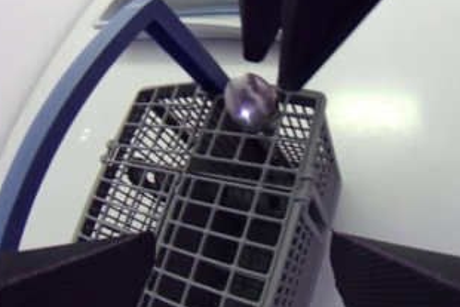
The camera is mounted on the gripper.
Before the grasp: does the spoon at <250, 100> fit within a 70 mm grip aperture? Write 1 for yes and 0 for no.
1
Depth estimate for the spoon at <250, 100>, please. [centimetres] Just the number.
18.4
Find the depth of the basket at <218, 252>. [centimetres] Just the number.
18.0
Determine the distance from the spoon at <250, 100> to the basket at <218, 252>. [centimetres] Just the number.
8.6
